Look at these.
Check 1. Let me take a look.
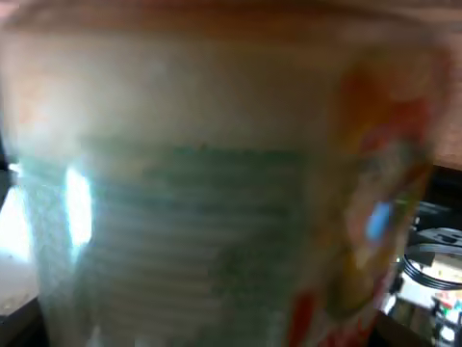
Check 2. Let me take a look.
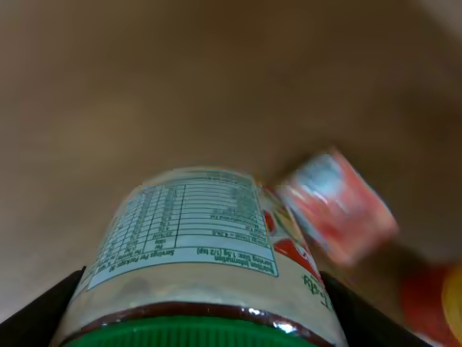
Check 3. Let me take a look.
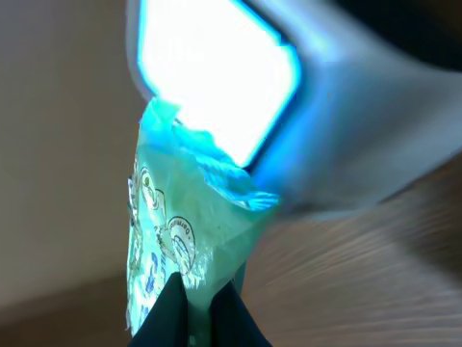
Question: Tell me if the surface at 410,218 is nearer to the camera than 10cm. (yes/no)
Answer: no

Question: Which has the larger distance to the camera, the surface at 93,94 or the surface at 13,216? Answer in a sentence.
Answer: The surface at 13,216 is more distant.

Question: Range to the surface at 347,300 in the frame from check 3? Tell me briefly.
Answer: Roughly 19.0cm.

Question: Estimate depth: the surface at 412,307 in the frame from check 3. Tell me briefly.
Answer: About 15.3cm from the camera.

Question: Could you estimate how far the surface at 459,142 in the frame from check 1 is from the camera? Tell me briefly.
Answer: About 12.9cm from the camera.

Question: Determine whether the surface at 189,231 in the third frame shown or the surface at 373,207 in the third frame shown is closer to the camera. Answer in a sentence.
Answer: The surface at 189,231 in the third frame shown is closest.

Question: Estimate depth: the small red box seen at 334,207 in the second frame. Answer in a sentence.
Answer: It's 26.4cm away.

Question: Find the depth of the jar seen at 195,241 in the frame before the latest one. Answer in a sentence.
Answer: I'd say 7.1cm.

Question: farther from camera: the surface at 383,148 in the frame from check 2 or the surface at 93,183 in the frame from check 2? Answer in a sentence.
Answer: The surface at 383,148 in the frame from check 2 is further away.

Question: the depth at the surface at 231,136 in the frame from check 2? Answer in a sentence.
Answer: It's about 29.7cm away.

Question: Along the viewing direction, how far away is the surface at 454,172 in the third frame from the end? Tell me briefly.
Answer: 16.1cm, roughly.

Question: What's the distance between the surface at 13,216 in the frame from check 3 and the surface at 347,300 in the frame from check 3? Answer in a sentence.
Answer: My estimate is 35.8cm.

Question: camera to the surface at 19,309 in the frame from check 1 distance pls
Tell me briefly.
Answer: Looks like 6.3cm.

